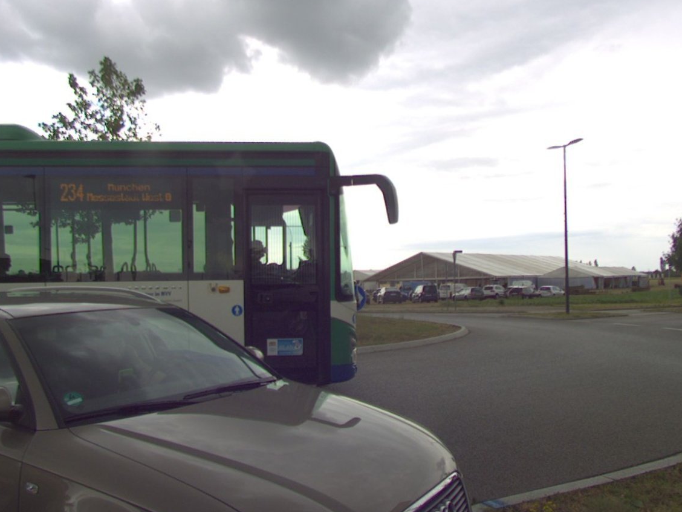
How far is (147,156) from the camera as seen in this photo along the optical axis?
648cm

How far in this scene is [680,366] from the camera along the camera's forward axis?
10.3m

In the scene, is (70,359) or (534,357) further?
(534,357)

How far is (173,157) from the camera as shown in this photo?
21.5 ft

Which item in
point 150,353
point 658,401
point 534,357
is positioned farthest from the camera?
point 534,357

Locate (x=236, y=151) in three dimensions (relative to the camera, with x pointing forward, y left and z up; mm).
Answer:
(6615, 1147, 1108)

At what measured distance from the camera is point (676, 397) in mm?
7474

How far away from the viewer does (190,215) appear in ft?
21.3

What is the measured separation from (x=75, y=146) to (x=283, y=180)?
2254mm

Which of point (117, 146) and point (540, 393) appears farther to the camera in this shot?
point (540, 393)

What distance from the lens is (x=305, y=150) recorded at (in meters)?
6.75

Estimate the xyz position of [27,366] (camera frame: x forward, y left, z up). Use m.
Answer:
(4.16, 2.23, -0.76)

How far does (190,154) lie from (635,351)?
1043 centimetres

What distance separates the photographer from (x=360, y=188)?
652 centimetres

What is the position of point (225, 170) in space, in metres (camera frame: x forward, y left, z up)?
(6.57, 1.26, 0.90)

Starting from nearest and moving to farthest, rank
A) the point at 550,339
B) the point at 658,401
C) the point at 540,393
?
the point at 658,401, the point at 540,393, the point at 550,339

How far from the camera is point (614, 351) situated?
12.6m

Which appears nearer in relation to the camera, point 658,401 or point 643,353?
point 658,401

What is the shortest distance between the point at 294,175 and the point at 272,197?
0.35 m

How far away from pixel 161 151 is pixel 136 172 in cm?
35

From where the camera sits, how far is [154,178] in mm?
6483

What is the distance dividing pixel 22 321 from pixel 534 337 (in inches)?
613

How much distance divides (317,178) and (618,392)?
470 centimetres
